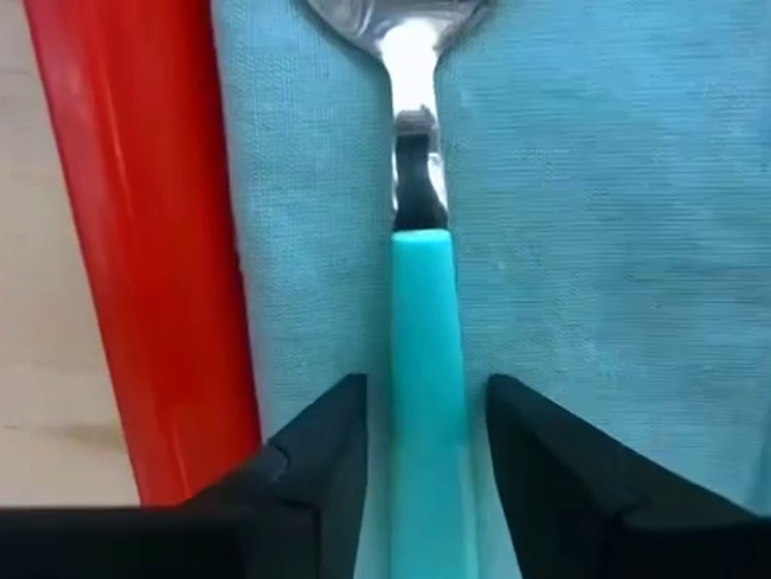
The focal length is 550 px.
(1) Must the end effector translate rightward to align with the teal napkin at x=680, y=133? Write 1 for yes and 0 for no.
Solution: 1
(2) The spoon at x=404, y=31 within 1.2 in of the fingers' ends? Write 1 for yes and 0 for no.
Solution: 0
